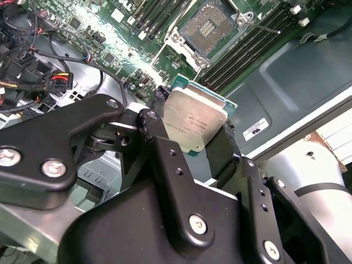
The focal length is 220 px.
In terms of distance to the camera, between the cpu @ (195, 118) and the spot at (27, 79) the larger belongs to the spot at (27, 79).
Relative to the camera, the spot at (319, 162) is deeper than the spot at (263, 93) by 10.7cm.
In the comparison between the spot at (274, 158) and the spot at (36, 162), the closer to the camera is the spot at (36, 162).
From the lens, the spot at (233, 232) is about 7.5cm away.
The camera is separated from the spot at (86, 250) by 5.1cm.
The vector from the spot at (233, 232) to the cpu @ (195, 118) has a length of 8.3cm.
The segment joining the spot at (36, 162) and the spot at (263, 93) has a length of 26.2cm.
